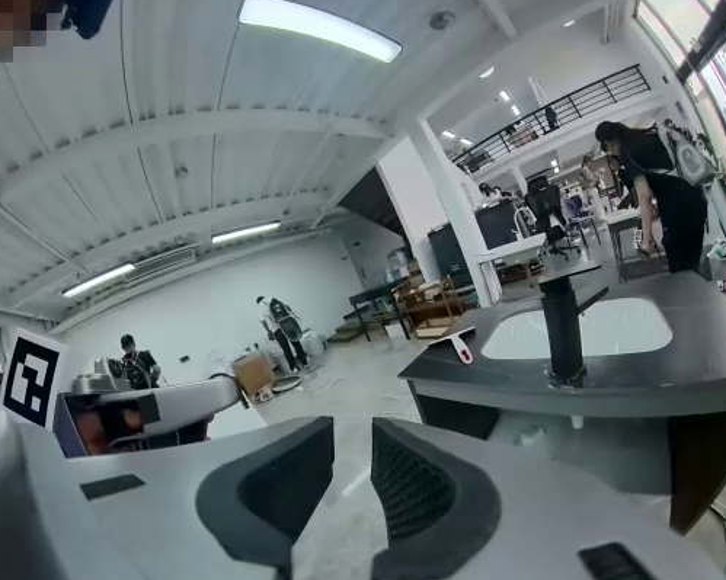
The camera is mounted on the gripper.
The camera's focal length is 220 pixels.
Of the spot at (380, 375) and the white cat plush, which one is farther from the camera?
Can't see any white cat plush.
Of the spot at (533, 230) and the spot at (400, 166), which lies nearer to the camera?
The spot at (533, 230).
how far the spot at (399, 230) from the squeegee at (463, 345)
~16.5 ft.
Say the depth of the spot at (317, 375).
~10.1 ft.
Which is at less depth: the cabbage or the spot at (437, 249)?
Not in this picture.
